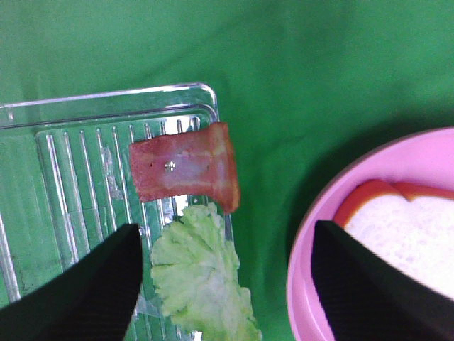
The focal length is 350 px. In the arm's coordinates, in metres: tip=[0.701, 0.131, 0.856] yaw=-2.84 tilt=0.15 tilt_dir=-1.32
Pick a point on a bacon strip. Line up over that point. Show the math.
Bacon strip: at (191, 163)
Where the gripper would land: (223, 202)
Gap right in the image ~ -0.020 m
Gap up in the image ~ 0.001 m
Image right, in the arm's axes = (cos(yaw), sin(yaw)) = (cos(-2.84), sin(-2.84)) = (-0.955, -0.297)
Image up, in the arm's axes = (-sin(yaw), cos(yaw)) = (0.297, -0.955)
Move = gap right * image right + gap up * image up = -0.020 * (-0.955, -0.297) + 0.001 * (0.297, -0.955) = (0.019, 0.005) m
Goal = tip + move = (0.701, 0.131) + (0.019, 0.005) = (0.720, 0.136) m
Distance to move = sqrt(0.019**2 + 0.005**2) = 0.01965 m
Lined up before the move (within 0.02 m)? 0.01965 < 0.02, so yes
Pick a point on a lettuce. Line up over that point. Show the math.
Lettuce: at (194, 261)
Where the gripper would land: (223, 202)
Gap right in the image ~ -0.017 m
Gap up in the image ~ -0.065 m
Image right, in the arm's axes = (cos(yaw), sin(yaw)) = (cos(-2.84), sin(-2.84)) = (-0.955, -0.297)
Image up, in the arm's axes = (-sin(yaw), cos(yaw)) = (0.297, -0.955)
Move = gap right * image right + gap up * image up = -0.017 * (-0.955, -0.297) + (-0.065) * (0.297, -0.955) = (-0.003, 0.067) m
Goal = tip + move = (0.701, 0.131) + (-0.003, 0.067) = (0.698, 0.198) m
Distance to move = sqrt((-0.003)**2 + 0.067**2) = 0.067 m
Lined up before the move (within 0.02 m)? 0.067 >= 0.02, so no
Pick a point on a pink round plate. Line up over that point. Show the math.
Pink round plate: at (420, 158)
Where the gripper would land: (223, 202)
Gap right in the image ~ 0.126 m
Gap up in the image ~ 0.009 m
Image right, in the arm's axes = (cos(yaw), sin(yaw)) = (cos(-2.84), sin(-2.84)) = (-0.955, -0.297)
Image up, in the arm's axes = (-sin(yaw), cos(yaw)) = (0.297, -0.955)
Move = gap right * image right + gap up * image up = 0.126 * (-0.955, -0.297) + 0.009 * (0.297, -0.955) = (-0.118, -0.046) m
Goal = tip + move = (0.701, 0.131) + (-0.118, -0.046) = (0.583, 0.085) m
Distance to move = sqrt((-0.118)**2 + (-0.046)**2) = 0.127 m
Lined up before the move (within 0.02 m)? 0.127 >= 0.02, so no
